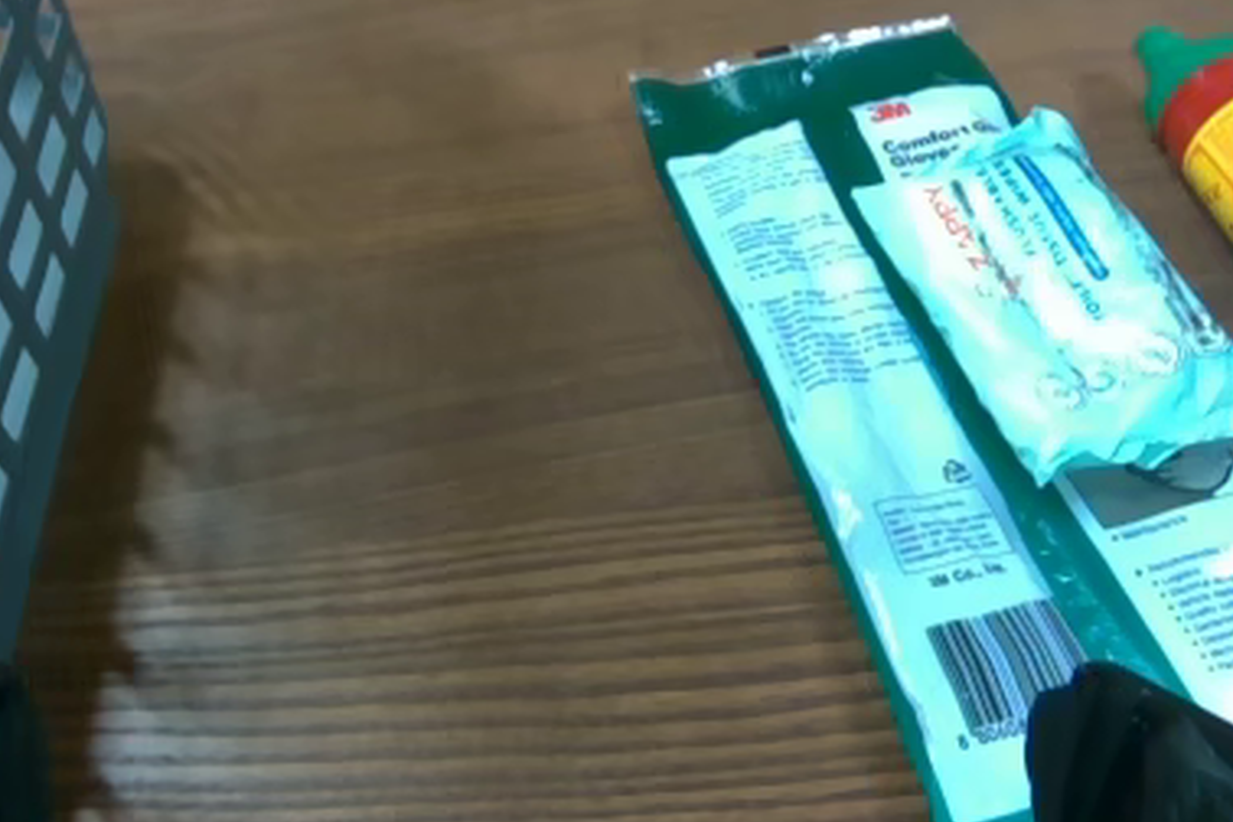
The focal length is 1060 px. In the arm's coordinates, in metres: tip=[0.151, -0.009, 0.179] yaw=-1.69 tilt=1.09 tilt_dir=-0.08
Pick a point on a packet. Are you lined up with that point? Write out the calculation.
Packet: pixel (1107, 366)
Spot straight below the gripper: below the image
Offset right in the image ≈ 0.144 m
Offset up in the image ≈ 0.141 m
Image right, in the arm's axes = (cos(yaw), sin(yaw)) = (cos(-1.69), sin(-1.69)) = (-0.119, -0.993)
Image up, in the arm's axes = (-sin(yaw), cos(yaw)) = (0.993, -0.119)
Move = offset right · image right + offset up · image up = 0.144 · (-0.119, -0.993) + 0.141 · (0.993, -0.119) = (0.123, -0.160) m
New position = tip + move = (0.151, -0.009) + (0.123, -0.160) = (0.274, -0.169) m
Distance to move = √(0.123² + (-0.160)²) = 0.202 m
Lined up (within 0.02 m)? 0.202 ≥ 0.02, so no
